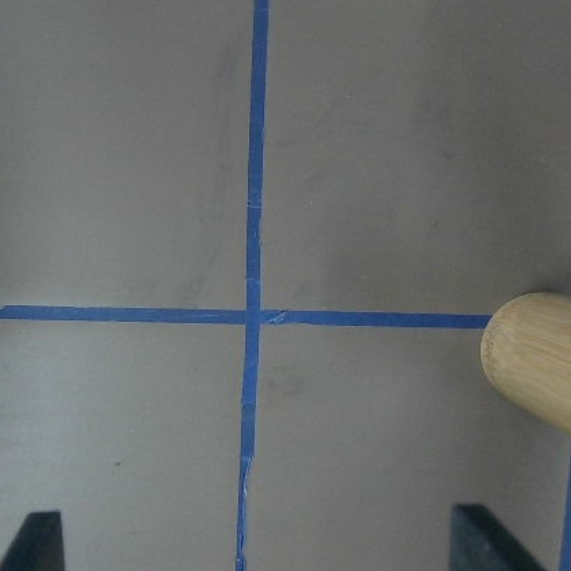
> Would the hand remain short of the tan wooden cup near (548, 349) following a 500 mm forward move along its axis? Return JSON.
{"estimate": false}
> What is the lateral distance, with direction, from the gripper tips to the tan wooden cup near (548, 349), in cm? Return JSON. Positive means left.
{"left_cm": -18.3}
